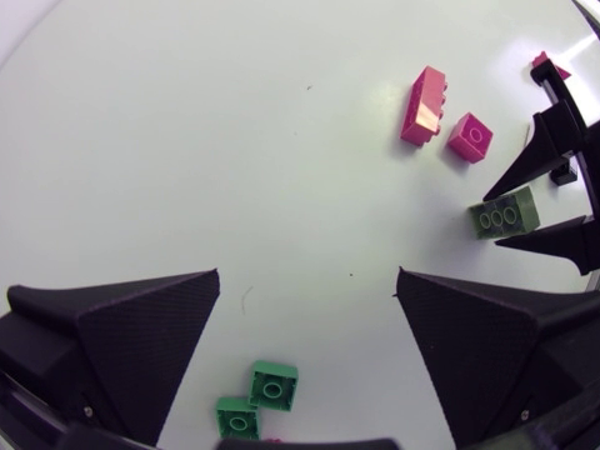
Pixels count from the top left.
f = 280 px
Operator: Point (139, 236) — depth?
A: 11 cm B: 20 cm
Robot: B
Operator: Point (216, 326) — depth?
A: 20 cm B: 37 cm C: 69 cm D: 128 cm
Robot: A
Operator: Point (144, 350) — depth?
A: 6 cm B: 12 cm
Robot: A
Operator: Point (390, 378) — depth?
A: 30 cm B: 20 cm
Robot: B
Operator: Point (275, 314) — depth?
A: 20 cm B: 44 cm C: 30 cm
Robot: A
